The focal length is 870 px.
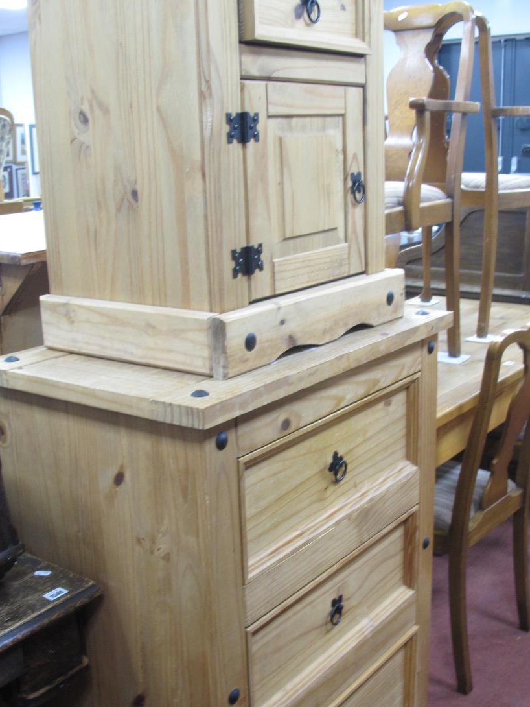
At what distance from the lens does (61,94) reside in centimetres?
119

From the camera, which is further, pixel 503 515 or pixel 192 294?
pixel 503 515

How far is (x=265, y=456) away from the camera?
3.76ft

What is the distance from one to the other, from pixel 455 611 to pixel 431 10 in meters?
1.53

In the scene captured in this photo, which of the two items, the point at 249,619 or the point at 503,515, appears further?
the point at 503,515

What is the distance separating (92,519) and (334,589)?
41 cm

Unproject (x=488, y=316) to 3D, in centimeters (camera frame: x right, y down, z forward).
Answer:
(68, -11, 269)

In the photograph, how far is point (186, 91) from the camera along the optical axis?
106cm

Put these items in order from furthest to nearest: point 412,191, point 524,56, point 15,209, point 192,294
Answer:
point 524,56, point 15,209, point 412,191, point 192,294

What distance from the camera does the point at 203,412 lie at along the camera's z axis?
3.25 ft

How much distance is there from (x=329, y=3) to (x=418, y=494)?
81 cm

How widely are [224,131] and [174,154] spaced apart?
7 centimetres

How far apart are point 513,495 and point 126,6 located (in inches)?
61.5

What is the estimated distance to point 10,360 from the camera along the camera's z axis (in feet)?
4.08

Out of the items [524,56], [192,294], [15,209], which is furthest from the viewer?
[524,56]

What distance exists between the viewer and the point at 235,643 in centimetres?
113

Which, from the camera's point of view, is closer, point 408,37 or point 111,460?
point 111,460

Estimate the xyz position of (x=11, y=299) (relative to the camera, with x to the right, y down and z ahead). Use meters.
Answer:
(-0.43, -0.09, 1.49)

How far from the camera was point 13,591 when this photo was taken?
1.15m

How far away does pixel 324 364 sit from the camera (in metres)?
1.19

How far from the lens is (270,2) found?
112cm

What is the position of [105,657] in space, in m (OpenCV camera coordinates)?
(-0.23, 0.44, 1.22)

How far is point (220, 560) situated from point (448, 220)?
1.52 metres
